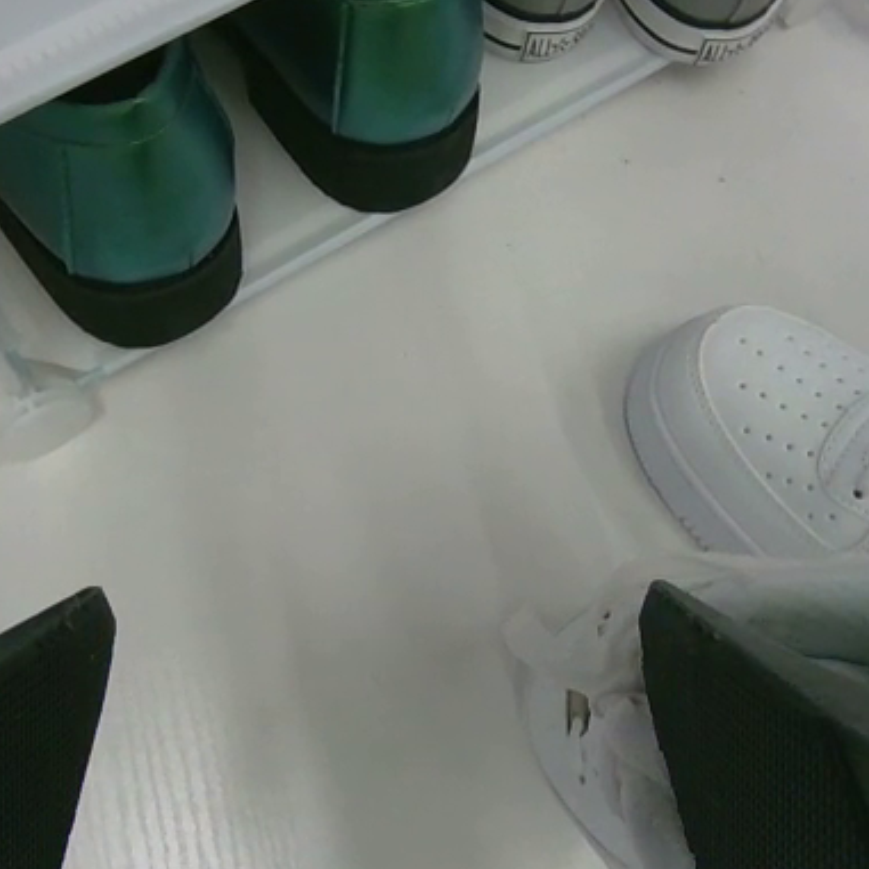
Query: I'm aiming for the white sneaker located at <785, 448>: left or right from here? Tell me briefly.
Result: Right.
Query: whats the distance to the green shoe located at <359, 53> from the gripper fingers
Tell me briefly.
Result: Around 224 millimetres to the green shoe located at <359, 53>.
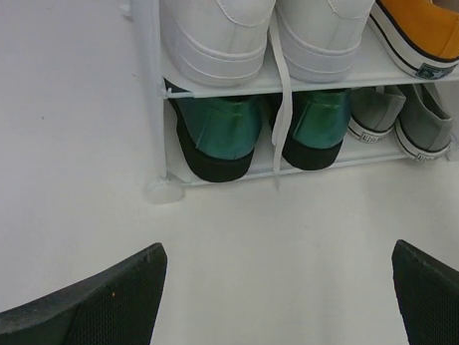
Query: I'm aiming for the white sneaker located at <216, 2>: left or right from here? Tell me briefly.
Result: Left.
Query: whats the distance to the grey shoe located at <424, 125> from the gripper fingers
Tell me briefly.
Result: Around 392 millimetres to the grey shoe located at <424, 125>.
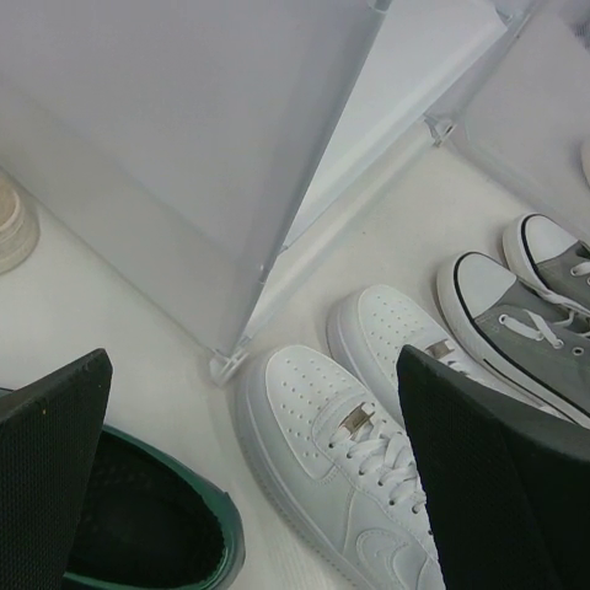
Query: I'm aiming for the white sneaker located at <328, 455>: left or right from here? Tell me briefly.
Result: Right.
Query: whats the distance to the white shoe located at <377, 320> from the gripper fingers
Tell me briefly.
Result: Around 259 millimetres to the white shoe located at <377, 320>.
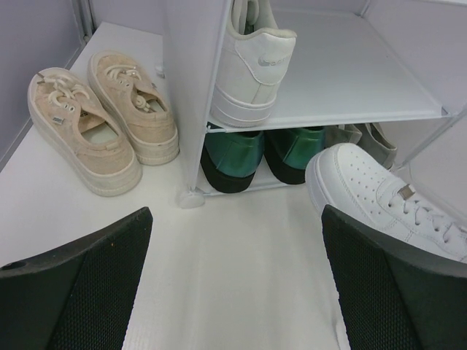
Query: I'm aiming for the grey shoe located at <373, 141>: left or right from here? Tell me briefly.
Result: Right.
Query: whats the distance to the beige shoe located at <124, 87> from the gripper fingers
Tell me briefly.
Result: Around 365 millimetres to the beige shoe located at <124, 87>.
